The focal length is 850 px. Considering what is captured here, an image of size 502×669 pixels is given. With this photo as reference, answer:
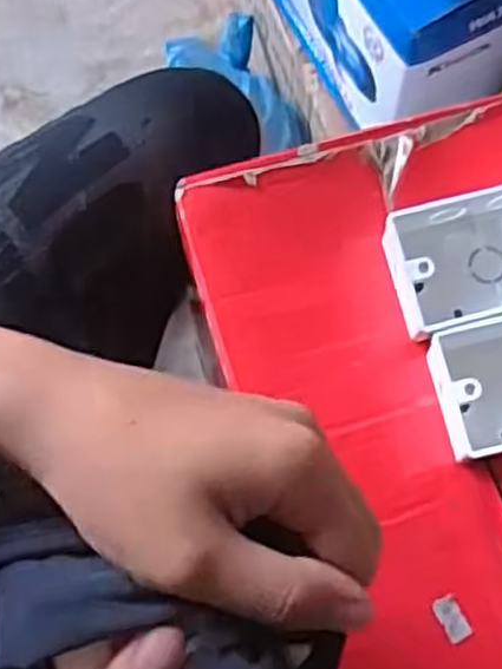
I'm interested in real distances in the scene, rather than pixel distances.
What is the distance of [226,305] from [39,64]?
76.8 centimetres

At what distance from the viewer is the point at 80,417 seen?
0.262 metres

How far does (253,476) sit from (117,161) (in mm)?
314

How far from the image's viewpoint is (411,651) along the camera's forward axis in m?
0.406

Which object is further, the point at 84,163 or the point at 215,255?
the point at 84,163

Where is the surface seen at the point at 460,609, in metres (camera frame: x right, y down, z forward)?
(0.101, 0.133, 0.415)

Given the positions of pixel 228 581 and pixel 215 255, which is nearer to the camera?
pixel 228 581

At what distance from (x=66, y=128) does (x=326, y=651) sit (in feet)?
1.222

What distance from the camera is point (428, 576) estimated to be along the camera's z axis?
16.53 inches

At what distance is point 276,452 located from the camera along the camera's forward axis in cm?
25.7

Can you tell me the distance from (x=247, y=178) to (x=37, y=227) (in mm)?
123

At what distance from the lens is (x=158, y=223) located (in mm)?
520

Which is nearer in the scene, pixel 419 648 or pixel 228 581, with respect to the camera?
pixel 228 581

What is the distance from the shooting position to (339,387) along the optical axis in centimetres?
44.2

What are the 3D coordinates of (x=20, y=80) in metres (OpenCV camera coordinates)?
(-0.295, -0.326, 1.080)

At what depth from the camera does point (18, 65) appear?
1.085 metres

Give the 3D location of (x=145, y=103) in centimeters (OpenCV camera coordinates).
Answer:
(-6.9, -15.2, 55.0)

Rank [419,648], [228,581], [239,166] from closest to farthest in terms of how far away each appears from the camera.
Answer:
[228,581] → [419,648] → [239,166]

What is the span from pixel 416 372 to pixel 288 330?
0.239 ft

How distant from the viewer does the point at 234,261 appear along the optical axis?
1.464 feet

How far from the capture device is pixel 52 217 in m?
0.481

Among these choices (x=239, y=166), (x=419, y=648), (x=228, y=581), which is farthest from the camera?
(x=239, y=166)

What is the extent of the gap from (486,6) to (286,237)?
10.79 inches
